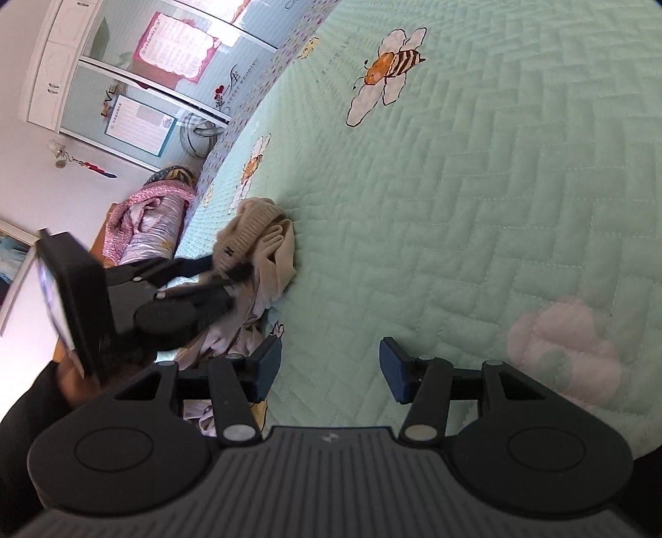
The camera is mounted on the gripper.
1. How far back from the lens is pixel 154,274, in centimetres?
about 22.2 cm
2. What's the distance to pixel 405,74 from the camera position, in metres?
about 0.230 m
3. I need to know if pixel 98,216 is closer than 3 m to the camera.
yes
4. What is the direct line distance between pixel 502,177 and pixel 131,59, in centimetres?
about 262.7 cm
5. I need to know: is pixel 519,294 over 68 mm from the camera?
yes
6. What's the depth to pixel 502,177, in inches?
about 5.1 in
